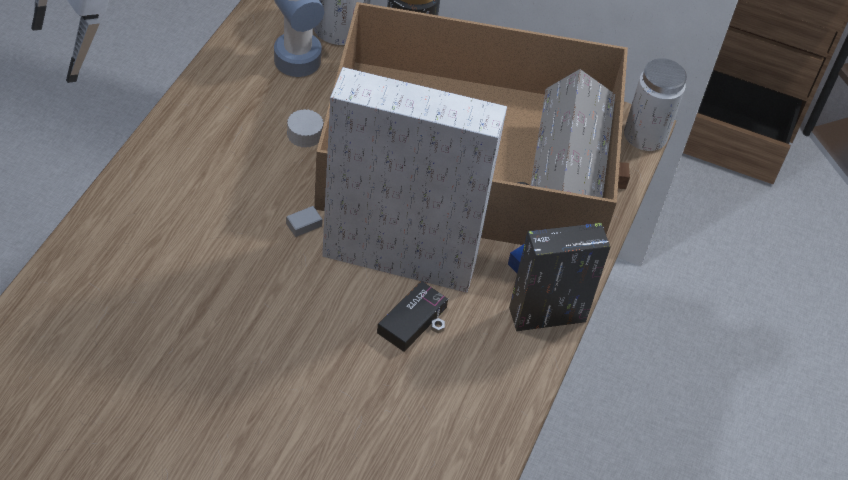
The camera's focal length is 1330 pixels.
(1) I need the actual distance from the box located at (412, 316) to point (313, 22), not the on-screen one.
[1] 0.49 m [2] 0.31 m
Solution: [1]
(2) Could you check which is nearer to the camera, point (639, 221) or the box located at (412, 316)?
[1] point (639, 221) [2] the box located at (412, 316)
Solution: [2]
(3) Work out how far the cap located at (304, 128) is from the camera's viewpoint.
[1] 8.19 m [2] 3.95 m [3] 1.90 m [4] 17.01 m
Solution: [3]
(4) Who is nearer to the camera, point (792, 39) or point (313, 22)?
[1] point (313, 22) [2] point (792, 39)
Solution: [1]
